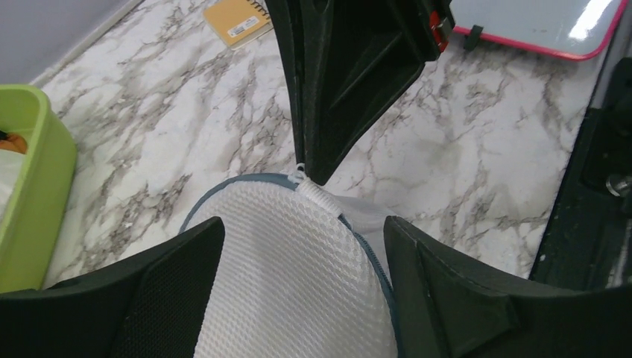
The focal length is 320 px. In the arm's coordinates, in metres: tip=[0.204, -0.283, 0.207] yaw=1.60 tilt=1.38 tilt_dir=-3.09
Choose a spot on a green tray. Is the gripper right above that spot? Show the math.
Green tray: at (36, 205)
Where the gripper would land: (303, 223)
Gap right in the image ≈ -0.305 m
Gap up in the image ≈ 0.087 m
Image right, in the arm's axes = (cos(yaw), sin(yaw)) = (cos(1.60), sin(1.60)) = (-0.029, 1.000)
Image up, in the arm's axes = (-sin(yaw), cos(yaw)) = (-1.000, -0.029)
Move = gap right · image right + gap up · image up = -0.305 · (-0.029, 1.000) + 0.087 · (-1.000, -0.029) = (-0.078, -0.308) m
Goal = tip + move = (0.204, -0.283) + (-0.078, -0.308) = (0.126, -0.591) m
Length of the move = √((-0.078)² + (-0.308)²) = 0.318 m
Lined up (within 0.02 m)? 0.318 ≥ 0.02, so no
